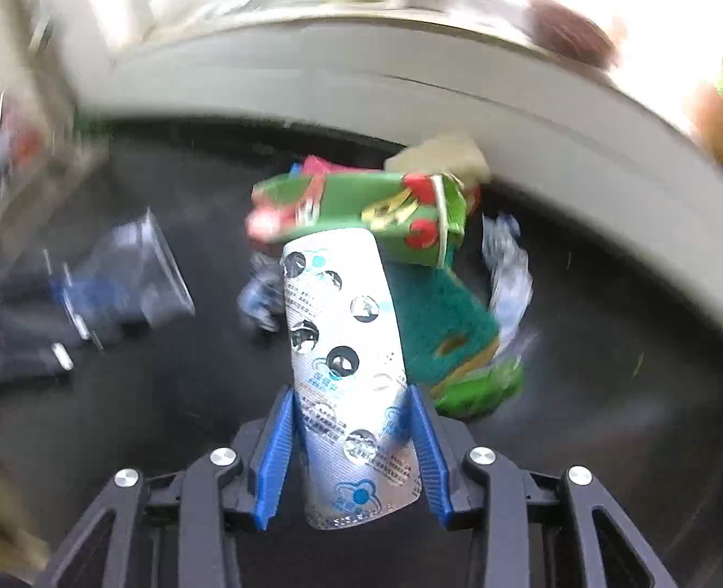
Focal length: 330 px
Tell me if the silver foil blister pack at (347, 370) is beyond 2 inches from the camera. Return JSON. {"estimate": true}
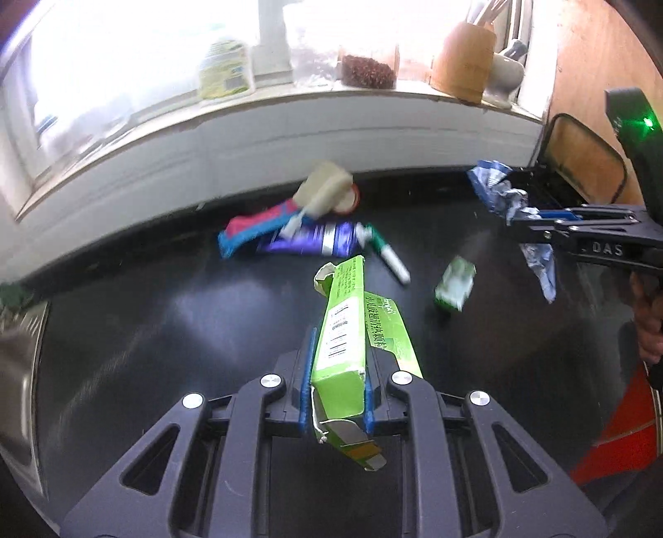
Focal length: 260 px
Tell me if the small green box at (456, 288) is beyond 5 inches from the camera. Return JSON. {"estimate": true}
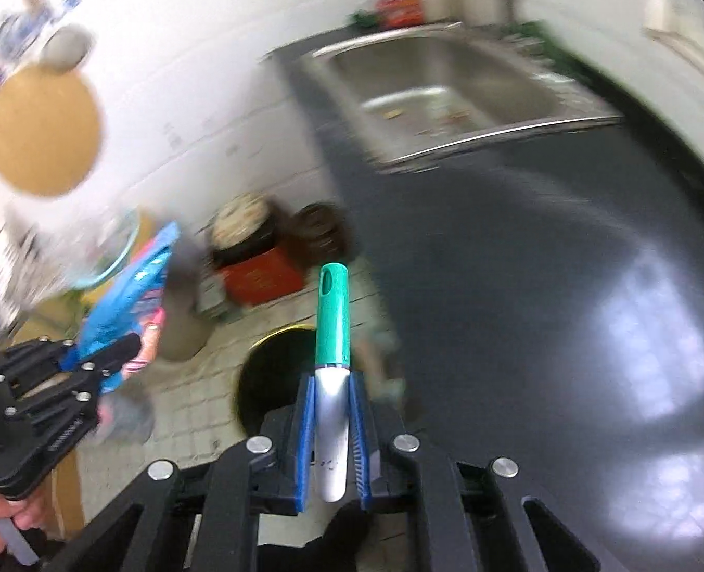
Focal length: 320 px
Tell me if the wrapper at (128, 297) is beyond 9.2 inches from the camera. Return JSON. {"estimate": false}
